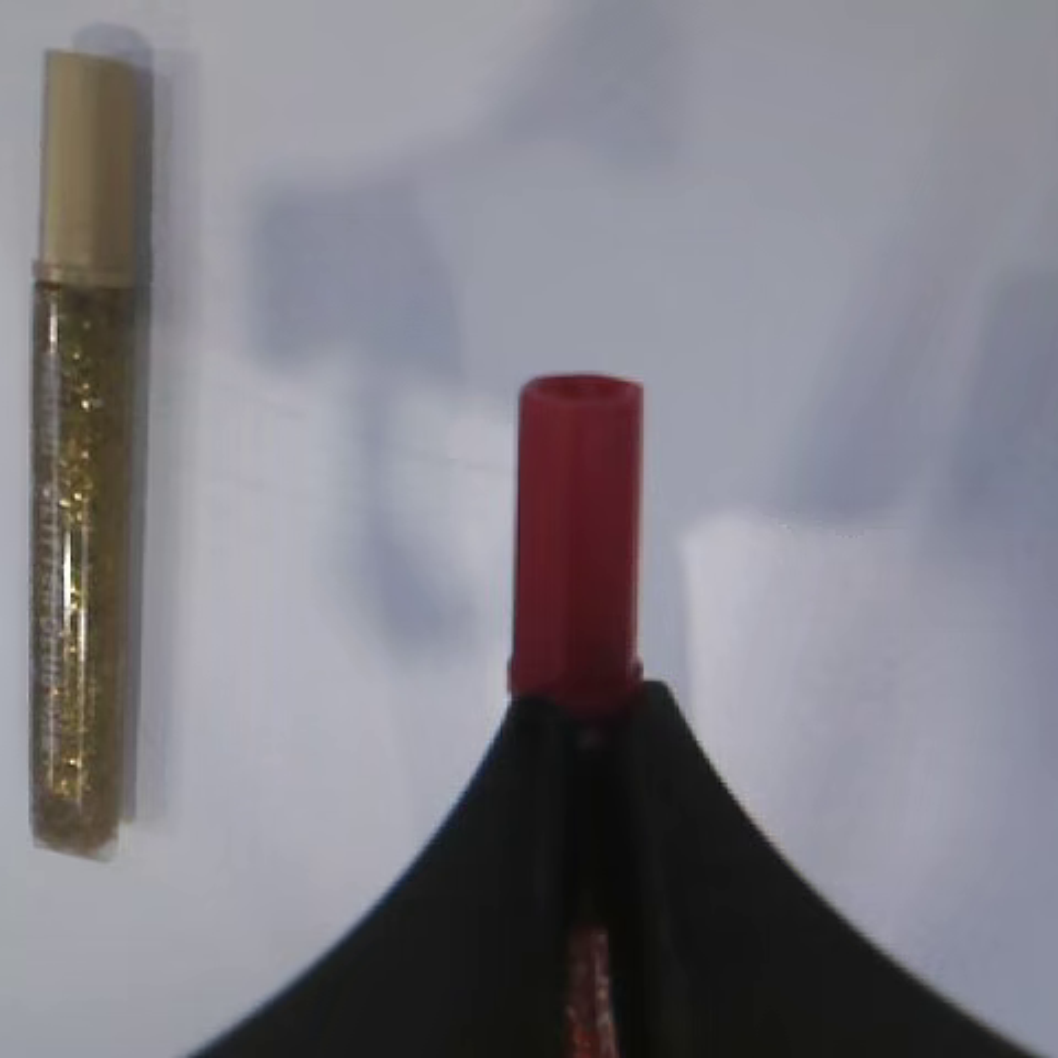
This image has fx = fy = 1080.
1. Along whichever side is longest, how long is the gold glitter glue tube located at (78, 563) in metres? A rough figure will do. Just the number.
0.13
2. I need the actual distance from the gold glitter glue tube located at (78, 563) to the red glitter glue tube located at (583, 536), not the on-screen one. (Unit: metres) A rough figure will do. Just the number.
0.11
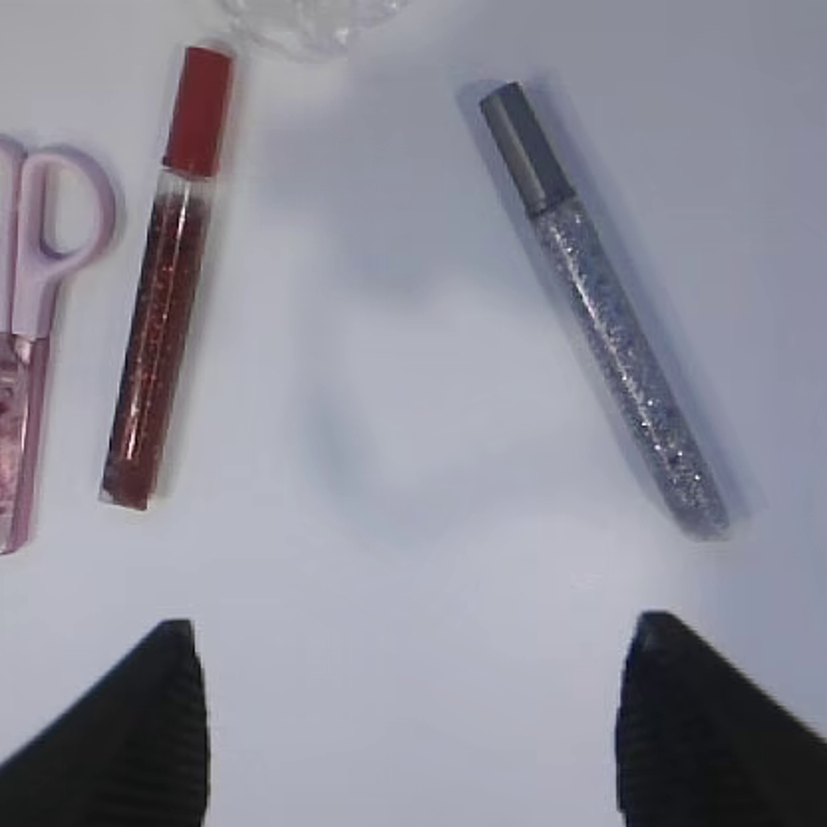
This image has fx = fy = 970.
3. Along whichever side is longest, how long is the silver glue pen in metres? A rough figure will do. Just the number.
0.13
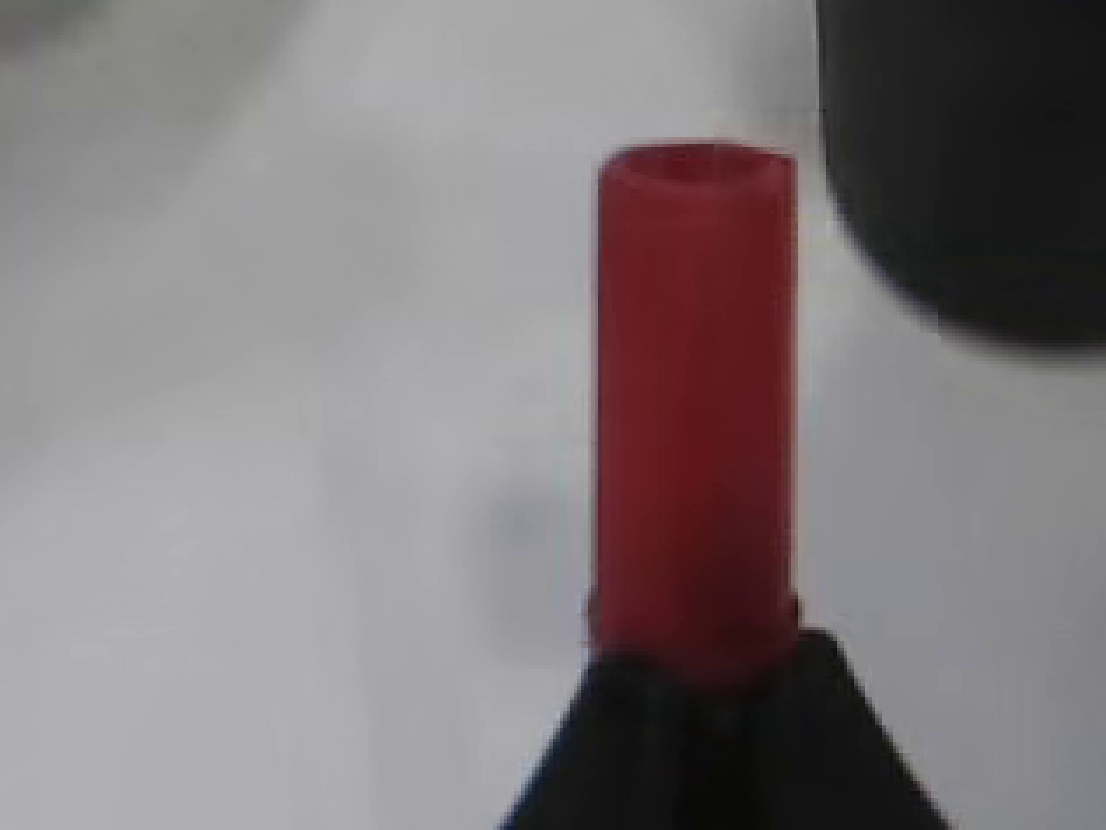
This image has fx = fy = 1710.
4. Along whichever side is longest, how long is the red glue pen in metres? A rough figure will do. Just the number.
0.03
